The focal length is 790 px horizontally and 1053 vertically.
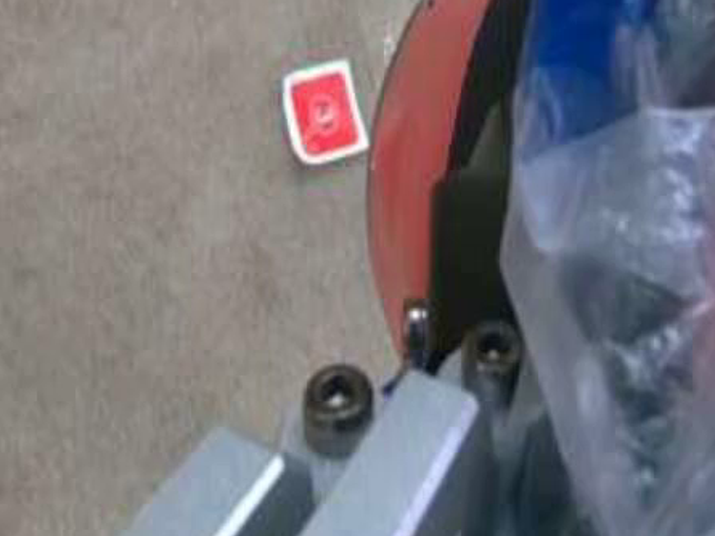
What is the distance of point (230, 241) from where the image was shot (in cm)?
49.2

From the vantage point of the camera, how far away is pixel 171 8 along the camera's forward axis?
19.62 inches

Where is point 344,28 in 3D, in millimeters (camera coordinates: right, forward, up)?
(-8, 529, 122)

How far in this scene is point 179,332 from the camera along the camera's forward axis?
47.9cm

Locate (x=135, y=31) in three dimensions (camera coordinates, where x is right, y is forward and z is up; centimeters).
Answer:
(-13.4, 49.1, 10.9)

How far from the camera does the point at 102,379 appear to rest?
46.6cm

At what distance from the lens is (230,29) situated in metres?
0.51

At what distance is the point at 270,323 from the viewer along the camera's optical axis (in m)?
0.49

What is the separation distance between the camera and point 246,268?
0.49 meters

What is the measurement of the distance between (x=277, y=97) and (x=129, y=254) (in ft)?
0.38

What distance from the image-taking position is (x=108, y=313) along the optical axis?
1.544 ft

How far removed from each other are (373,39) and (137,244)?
0.18 metres

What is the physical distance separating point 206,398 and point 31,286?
0.349 ft

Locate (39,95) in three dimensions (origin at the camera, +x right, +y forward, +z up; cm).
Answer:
(-18.2, 47.4, 7.6)

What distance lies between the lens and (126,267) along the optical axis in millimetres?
476

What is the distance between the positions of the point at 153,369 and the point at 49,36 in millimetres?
160

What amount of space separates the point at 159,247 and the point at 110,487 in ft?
0.34
